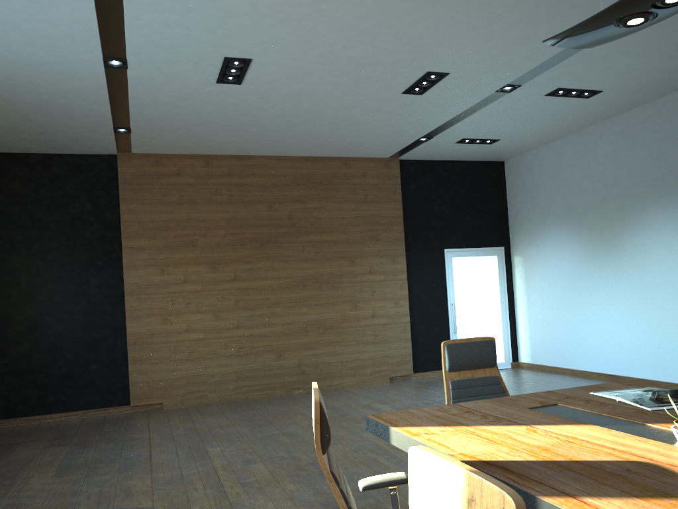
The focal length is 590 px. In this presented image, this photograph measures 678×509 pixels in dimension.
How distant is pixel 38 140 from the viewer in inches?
299

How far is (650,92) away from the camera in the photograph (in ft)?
23.6

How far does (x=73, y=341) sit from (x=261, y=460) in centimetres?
420

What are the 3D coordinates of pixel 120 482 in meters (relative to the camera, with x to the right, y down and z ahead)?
(-1.85, 1.70, 4.97)

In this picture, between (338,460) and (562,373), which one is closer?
(338,460)

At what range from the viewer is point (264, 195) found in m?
9.06

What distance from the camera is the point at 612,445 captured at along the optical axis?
232 cm

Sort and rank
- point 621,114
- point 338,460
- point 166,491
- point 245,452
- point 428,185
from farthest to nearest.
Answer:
point 428,185
point 621,114
point 245,452
point 338,460
point 166,491

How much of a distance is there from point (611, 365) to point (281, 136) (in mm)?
5713

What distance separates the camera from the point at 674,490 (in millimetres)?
1785

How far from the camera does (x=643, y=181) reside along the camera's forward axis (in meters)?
7.74

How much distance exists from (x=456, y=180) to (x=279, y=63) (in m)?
5.35

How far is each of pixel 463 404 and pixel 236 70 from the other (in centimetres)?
403

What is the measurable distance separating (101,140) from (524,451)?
7146 millimetres

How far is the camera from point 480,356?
3889mm

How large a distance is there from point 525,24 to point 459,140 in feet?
12.5

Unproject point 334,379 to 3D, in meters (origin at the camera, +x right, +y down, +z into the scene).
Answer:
(-0.08, 1.55, 9.28)

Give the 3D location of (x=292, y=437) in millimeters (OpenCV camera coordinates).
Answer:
(-494, 1650, 6206)

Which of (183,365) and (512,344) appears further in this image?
(512,344)

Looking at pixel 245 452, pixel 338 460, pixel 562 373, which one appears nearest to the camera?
pixel 338 460

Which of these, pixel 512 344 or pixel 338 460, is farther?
pixel 512 344

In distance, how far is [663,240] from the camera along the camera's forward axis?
7483 millimetres

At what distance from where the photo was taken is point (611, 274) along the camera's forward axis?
8.34 metres
